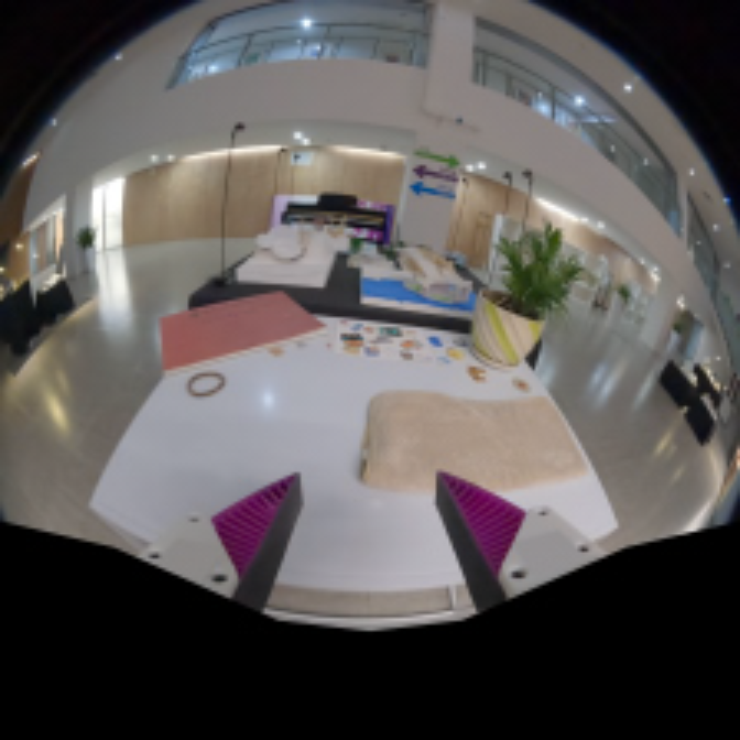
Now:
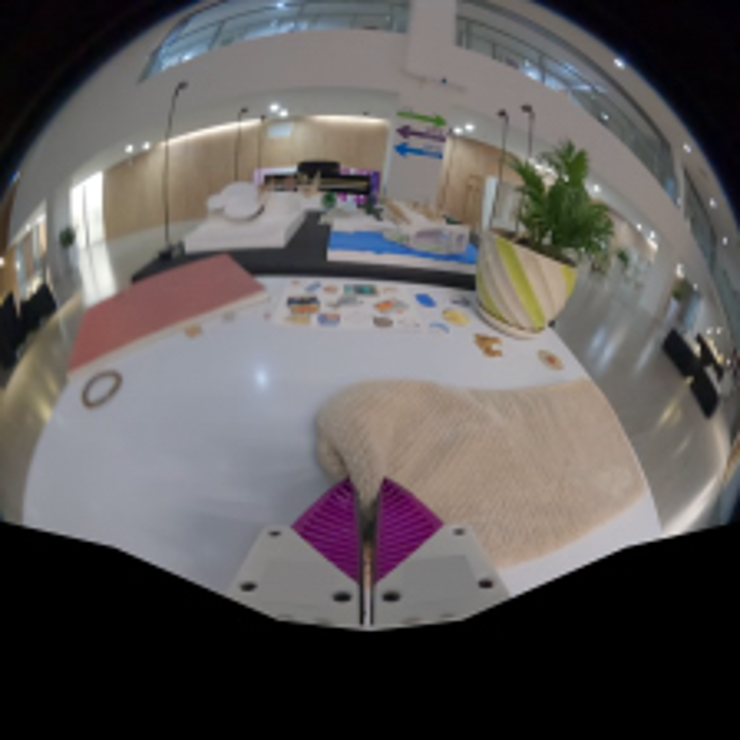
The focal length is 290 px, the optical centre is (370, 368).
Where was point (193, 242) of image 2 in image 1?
[245, 274]
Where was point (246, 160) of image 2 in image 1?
[267, 184]
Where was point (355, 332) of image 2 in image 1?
[388, 361]
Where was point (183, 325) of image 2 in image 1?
[267, 346]
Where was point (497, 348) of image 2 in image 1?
[482, 376]
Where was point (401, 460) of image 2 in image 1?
[420, 429]
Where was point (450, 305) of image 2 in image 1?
[452, 345]
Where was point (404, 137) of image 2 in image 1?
[420, 176]
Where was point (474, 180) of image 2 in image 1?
[483, 217]
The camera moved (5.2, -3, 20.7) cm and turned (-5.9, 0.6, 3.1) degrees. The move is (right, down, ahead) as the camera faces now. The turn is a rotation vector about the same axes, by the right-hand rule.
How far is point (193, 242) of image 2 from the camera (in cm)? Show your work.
Match in image 1: (245, 274)
Lens distortion: too large to triangulate
Estimated depth ≈ 70.0 cm
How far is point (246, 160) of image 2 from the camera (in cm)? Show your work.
Match in image 1: (267, 184)
Lens distortion: too large to triangulate
Estimated depth ≈ 387.3 cm
